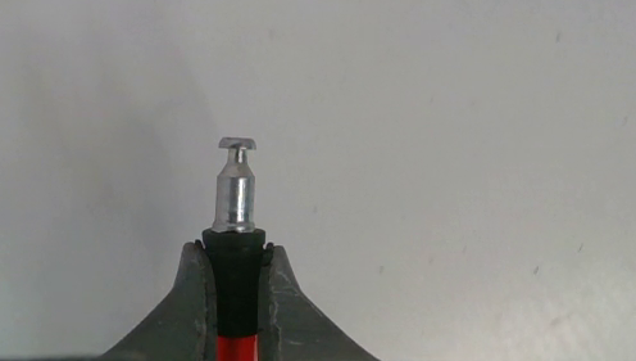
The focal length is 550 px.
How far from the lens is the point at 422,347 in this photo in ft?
0.659

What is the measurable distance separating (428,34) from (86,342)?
17.0 centimetres

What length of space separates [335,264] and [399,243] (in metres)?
0.024

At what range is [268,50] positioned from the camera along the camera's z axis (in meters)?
0.206

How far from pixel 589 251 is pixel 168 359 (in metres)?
0.179

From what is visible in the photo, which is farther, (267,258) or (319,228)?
(319,228)

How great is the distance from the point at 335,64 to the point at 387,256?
2.86 inches

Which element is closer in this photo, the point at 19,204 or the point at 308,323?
the point at 308,323

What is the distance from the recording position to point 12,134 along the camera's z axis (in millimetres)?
196

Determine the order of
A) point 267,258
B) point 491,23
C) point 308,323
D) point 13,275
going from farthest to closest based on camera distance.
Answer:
point 491,23 > point 13,275 > point 267,258 > point 308,323

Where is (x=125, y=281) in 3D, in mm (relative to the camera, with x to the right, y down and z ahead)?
(-71, 37, 195)

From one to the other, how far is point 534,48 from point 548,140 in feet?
0.113

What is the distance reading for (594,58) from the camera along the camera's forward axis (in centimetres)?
21.5

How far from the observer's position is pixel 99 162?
19.8 cm

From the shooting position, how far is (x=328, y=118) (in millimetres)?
206

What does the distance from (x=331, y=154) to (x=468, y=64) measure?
0.060 metres

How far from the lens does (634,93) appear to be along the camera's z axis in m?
0.215

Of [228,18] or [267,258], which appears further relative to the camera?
[228,18]

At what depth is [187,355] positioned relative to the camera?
0.075 metres

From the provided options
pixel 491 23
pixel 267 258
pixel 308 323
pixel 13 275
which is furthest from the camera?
pixel 491 23

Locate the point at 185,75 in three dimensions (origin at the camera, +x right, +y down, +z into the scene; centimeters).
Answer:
(-5.0, -3.9, 20.3)

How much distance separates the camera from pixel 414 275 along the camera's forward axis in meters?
0.203

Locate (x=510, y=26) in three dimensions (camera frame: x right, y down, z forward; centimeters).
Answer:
(7.0, -5.7, 21.4)
